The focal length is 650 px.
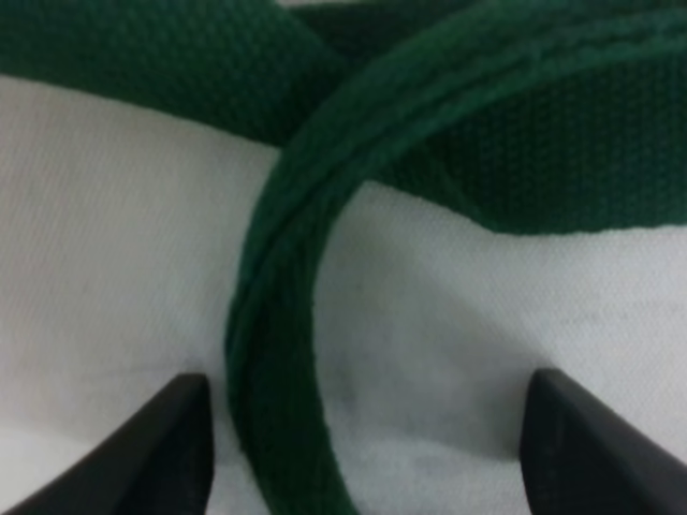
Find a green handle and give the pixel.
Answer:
(277, 355)

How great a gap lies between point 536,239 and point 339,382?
4.4cm

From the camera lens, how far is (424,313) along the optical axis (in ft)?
0.388

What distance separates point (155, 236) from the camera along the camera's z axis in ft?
0.379

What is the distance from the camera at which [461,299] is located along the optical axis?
118 millimetres

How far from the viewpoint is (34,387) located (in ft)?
0.402

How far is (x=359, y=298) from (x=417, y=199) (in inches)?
0.82

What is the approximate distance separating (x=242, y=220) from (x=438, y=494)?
0.064 m

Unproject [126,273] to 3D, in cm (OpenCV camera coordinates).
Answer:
(-3.9, 0.3, 11.7)

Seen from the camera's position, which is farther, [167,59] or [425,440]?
[425,440]

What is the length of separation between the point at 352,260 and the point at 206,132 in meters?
0.033

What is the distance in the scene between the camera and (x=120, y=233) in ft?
0.379

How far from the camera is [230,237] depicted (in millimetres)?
115

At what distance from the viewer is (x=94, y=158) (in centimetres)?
11.3

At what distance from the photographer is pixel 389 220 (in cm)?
11.4

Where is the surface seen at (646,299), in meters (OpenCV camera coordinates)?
(0.054, 0.008, 0.117)

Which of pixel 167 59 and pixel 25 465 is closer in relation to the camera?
pixel 167 59
